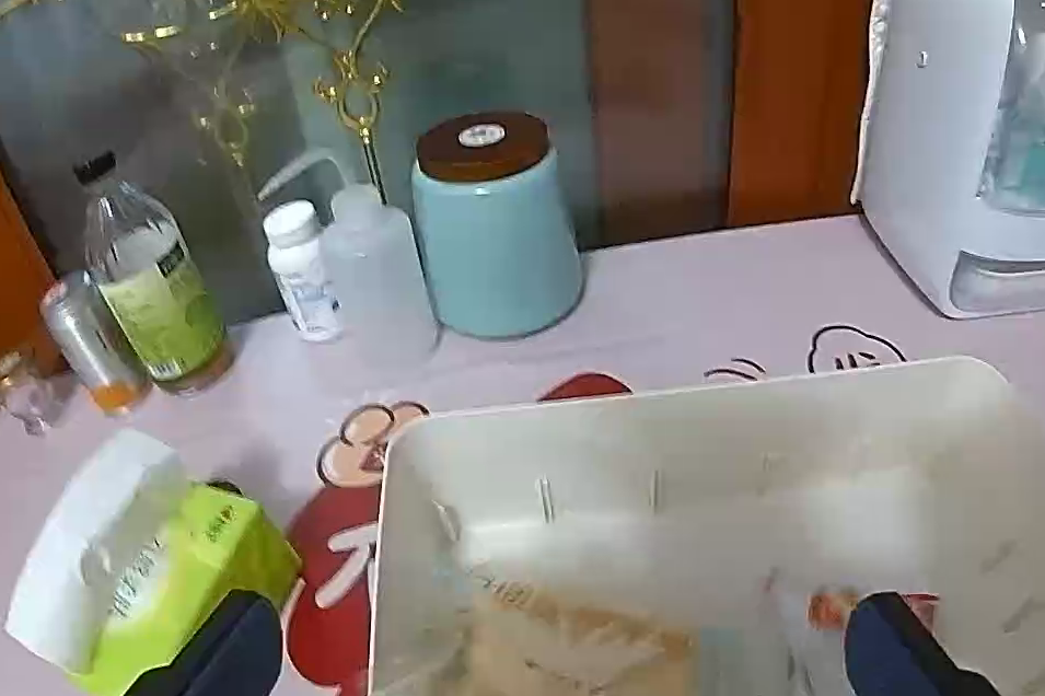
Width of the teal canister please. 4.1 inches.
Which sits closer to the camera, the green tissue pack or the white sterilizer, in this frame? The green tissue pack.
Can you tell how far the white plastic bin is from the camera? 10.5 inches.
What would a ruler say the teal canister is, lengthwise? 6.3 inches.
